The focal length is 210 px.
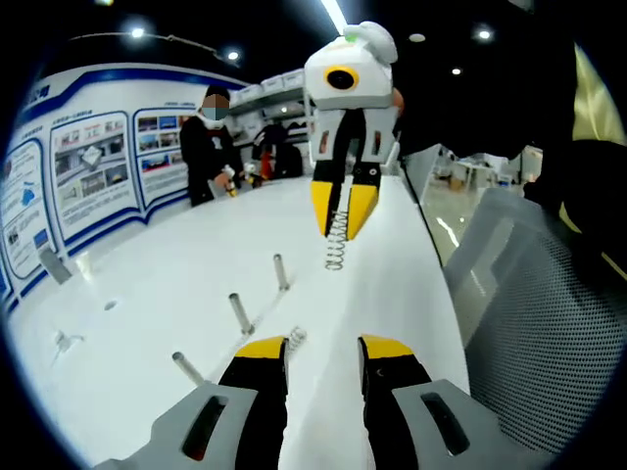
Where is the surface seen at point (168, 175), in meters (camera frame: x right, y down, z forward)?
(-1.683, -0.724, 1.791)

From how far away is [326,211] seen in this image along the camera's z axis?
17.4 cm

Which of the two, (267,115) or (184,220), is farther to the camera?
(267,115)

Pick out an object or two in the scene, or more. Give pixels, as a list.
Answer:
- mesh chair (529, 294)

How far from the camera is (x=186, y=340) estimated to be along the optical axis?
8.28 inches

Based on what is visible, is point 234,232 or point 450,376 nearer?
point 450,376

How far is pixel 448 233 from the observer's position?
2088mm

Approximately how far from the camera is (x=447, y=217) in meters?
2.53

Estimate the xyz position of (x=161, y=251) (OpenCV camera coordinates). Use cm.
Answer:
(-47.6, 3.2, 49.6)

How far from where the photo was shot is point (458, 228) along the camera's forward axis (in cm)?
217.3

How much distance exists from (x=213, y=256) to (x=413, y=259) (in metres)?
0.43

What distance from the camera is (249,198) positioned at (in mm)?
1063

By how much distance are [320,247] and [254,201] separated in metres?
0.65

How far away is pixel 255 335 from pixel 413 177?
1159 millimetres

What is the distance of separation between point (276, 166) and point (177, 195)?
1252 mm

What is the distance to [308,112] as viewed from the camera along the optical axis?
198.0 cm

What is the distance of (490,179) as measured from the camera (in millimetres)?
3483

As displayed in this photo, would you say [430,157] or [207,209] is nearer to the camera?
[430,157]
